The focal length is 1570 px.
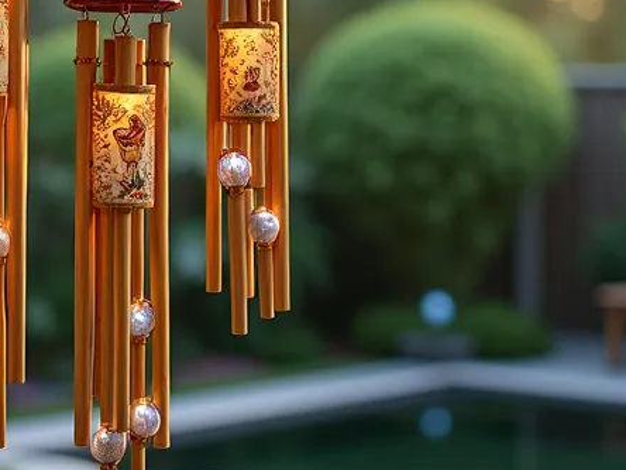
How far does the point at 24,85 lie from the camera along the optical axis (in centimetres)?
224

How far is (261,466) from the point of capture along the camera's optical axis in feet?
23.6

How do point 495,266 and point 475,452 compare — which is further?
point 495,266

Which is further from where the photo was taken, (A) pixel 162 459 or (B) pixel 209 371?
(B) pixel 209 371

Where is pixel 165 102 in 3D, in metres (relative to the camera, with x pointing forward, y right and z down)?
(2.45, -0.23, -0.21)

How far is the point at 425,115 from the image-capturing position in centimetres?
949

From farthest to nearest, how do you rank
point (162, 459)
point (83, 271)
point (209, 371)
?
point (209, 371)
point (162, 459)
point (83, 271)

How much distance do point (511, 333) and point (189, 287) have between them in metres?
2.00

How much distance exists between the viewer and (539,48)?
983cm

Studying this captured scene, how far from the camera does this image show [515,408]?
848 centimetres

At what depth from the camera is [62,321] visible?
8438 millimetres

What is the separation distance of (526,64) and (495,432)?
2.65 metres

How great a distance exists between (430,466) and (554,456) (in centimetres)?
62

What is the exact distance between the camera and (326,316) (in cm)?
1006

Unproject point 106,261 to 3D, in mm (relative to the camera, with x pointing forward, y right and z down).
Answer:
(2311, -304, 39)

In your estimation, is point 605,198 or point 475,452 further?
point 605,198

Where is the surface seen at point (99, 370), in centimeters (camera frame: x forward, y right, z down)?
(233, -32, 20)

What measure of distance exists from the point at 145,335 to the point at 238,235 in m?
0.27

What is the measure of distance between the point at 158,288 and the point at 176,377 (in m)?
6.19

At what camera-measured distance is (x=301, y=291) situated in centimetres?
969

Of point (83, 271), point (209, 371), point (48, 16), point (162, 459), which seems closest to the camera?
point (83, 271)

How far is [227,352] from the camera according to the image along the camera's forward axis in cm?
918

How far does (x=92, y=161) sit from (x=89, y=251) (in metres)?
0.14
